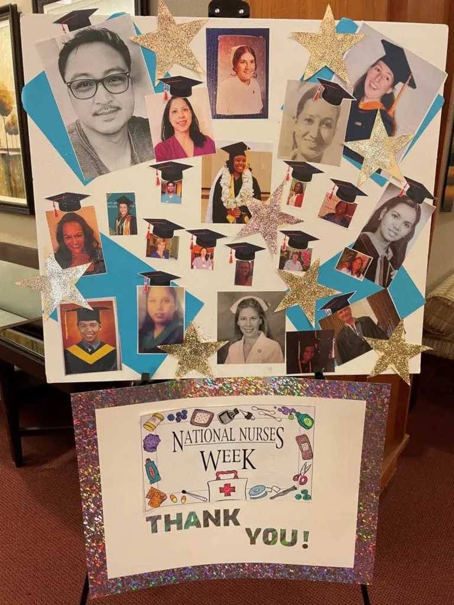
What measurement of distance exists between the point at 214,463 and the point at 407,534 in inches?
43.2

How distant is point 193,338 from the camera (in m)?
0.89

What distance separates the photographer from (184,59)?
783mm

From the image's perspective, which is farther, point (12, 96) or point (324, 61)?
point (12, 96)

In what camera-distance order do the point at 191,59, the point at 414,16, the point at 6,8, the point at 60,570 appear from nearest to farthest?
the point at 191,59, the point at 414,16, the point at 60,570, the point at 6,8

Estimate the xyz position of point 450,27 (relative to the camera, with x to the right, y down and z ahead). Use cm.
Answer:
(70, -86, 147)

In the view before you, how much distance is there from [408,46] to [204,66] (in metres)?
0.35

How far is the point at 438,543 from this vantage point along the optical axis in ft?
5.34

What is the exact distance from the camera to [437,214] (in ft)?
8.33

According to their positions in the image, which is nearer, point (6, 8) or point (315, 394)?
point (315, 394)

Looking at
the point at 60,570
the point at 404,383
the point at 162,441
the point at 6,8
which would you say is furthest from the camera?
the point at 6,8

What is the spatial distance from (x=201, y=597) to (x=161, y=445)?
783 millimetres

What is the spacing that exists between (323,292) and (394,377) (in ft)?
3.27

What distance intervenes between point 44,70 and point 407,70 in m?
0.61

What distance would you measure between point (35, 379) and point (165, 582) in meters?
1.48

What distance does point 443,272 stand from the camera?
2.74 m

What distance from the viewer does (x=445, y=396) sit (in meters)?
2.67

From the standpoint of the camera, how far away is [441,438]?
225 cm

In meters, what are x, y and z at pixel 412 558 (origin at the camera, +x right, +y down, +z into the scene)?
(0.62, 0.86, 1.56)

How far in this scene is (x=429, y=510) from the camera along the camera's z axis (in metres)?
1.78

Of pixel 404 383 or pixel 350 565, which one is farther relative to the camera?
pixel 404 383

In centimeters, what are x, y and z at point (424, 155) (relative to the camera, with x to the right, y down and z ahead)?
(35, -26, 84)

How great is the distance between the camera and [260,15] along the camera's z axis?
1.25 meters
